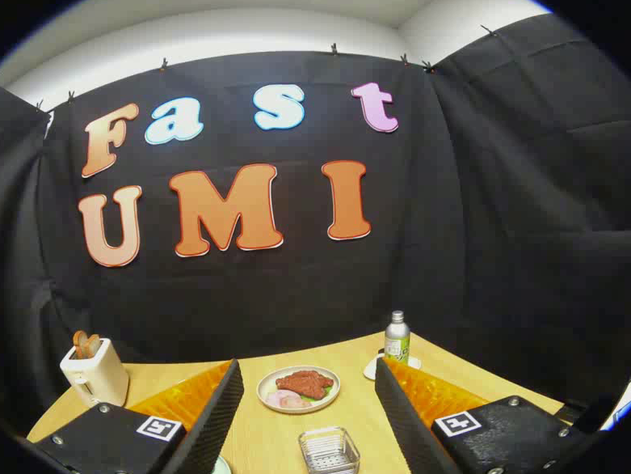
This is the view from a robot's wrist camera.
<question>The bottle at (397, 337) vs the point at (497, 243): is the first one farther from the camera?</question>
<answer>no</answer>
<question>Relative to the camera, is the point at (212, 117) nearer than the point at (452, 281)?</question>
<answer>yes</answer>
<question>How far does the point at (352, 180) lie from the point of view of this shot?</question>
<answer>Maybe 859 millimeters.</answer>
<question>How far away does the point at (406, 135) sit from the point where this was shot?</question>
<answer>Maybe 908 millimeters.</answer>
